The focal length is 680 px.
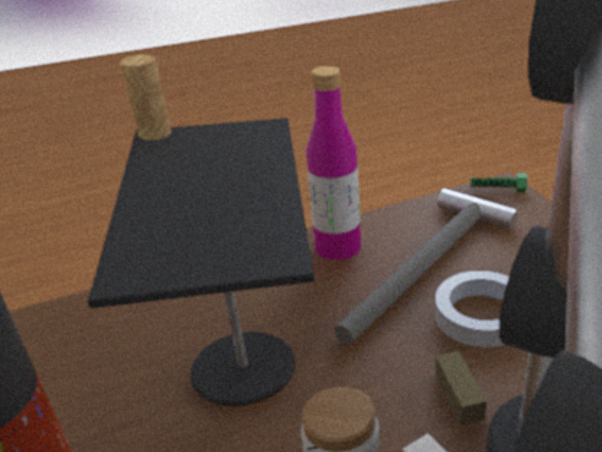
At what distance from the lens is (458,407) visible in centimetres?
60.8

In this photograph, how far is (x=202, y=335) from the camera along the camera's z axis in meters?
0.758

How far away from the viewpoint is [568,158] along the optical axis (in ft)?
1.307

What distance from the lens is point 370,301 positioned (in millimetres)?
741

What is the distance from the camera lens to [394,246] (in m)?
0.875

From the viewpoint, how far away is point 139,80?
66.1 centimetres

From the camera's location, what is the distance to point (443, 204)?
3.049 ft
